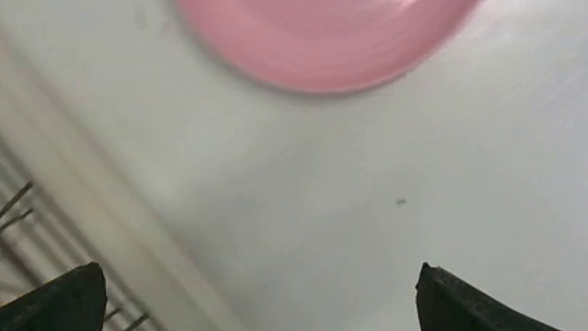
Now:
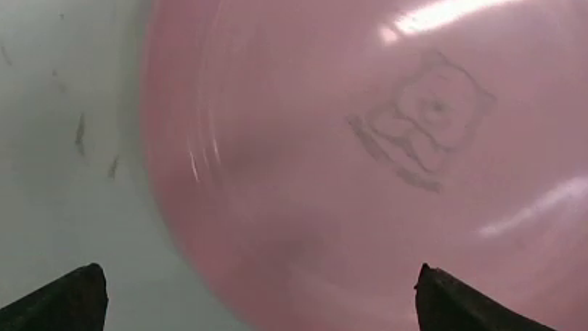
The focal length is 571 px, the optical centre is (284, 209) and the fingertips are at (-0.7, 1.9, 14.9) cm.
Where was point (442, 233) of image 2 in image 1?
out of view
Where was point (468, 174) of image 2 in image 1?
out of view
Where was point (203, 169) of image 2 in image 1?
[213, 1]
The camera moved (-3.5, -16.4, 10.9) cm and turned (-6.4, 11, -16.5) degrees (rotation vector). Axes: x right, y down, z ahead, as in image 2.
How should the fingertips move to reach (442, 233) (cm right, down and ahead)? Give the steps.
Same point in image 1: out of view, so can't triangulate
Estimated depth ≈ 21.5 cm
Right of the camera = (x − centre x) × depth ÷ focal length = (442 − 284) × 21.5 ÷ 571 = 5.9 cm
Down from the camera = (y − centre y) × depth ÷ focal length = (233 − 209) × 21.5 ÷ 571 = 0.9 cm
Offset = (right, down, depth) − fingertips = (5.9, 0.9, 21.5) − (-0.7, 1.9, 14.9) = (6.6, -1.0, 6.6) cm
If I closed now, would that point be between the fingertips? no
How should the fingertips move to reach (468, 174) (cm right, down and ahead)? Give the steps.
Same point in image 1: out of view, so can't triangulate
Estimated depth ≈ 20.8 cm
Right of the camera = (x − centre x) × depth ÷ focal length = (468 − 284) × 20.8 ÷ 571 = 6.7 cm
Down from the camera = (y − centre y) × depth ÷ focal length = (174 − 209) × 20.8 ÷ 571 = -1.3 cm
Offset = (right, down, depth) − fingertips = (6.7, -1.3, 20.8) − (-0.7, 1.9, 14.9) = (7.4, -3.2, 5.9) cm
If I closed now, would that point be between the fingertips? no
